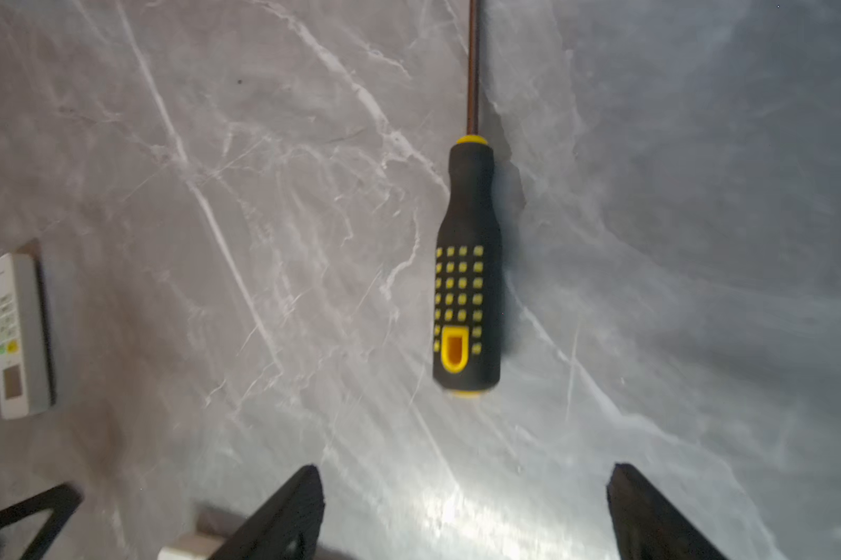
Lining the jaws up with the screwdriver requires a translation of 0 centimetres right and 4 centimetres up.
